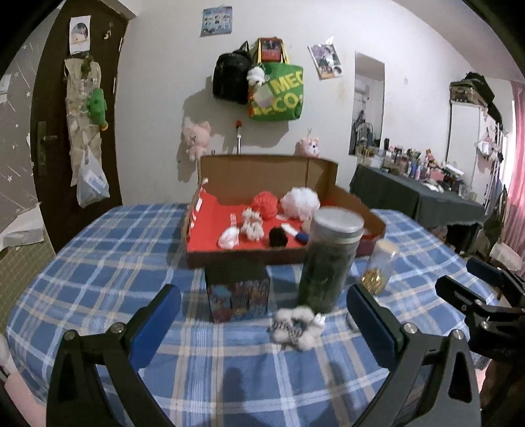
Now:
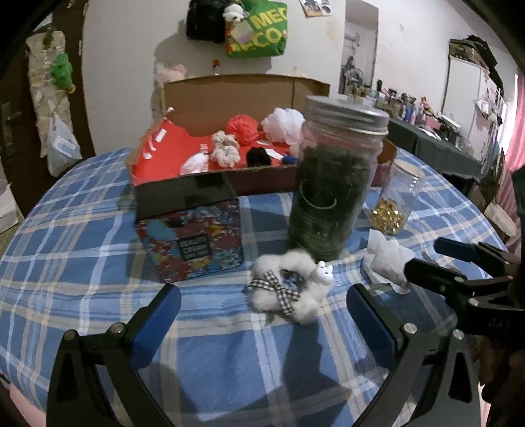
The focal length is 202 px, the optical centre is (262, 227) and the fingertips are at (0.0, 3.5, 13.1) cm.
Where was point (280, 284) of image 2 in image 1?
[291, 327]
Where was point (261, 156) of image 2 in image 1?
[281, 236]
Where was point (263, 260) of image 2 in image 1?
[280, 312]
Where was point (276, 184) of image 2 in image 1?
[291, 259]
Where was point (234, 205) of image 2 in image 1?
[267, 279]
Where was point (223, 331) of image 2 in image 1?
[253, 354]
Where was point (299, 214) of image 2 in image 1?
[304, 285]
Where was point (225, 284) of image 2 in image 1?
[256, 326]
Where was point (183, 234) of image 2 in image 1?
[235, 294]
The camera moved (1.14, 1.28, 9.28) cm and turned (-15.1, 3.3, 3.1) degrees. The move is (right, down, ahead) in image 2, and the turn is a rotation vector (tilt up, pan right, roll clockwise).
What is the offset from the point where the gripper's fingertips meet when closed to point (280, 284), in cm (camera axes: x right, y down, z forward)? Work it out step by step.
In image 1: (291, 327)
Lens distortion: too large to triangulate
Estimated depth ≈ 13.4 cm
Right of the camera = (x − centre x) × depth ÷ focal length = (280 − 262) × 13.4 ÷ 202 = 1.2 cm
Down from the camera = (y − centre y) × depth ÷ focal length = (284 − 227) × 13.4 ÷ 202 = 3.8 cm
From the fingertips = (right, down, depth) − fingertips = (1.2, 3.8, 13.4) − (0.0, 3.5, 13.1) = (1.2, 0.3, 0.3) cm
Is that point where the fingertips would close? yes
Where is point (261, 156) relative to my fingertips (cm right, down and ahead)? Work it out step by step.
In image 1: (281, 236)
Lens distortion: too large to triangulate
Estimated depth ≈ 25.2 cm
Right of the camera ≈ -0.2 cm
Down from the camera ≈ -9.4 cm
From the fingertips = (right, down, depth) − fingertips = (-0.2, -9.4, 25.2) − (0.0, 3.5, 13.1) = (-0.2, -12.9, 12.1) cm
Is that point where the fingertips would close? no
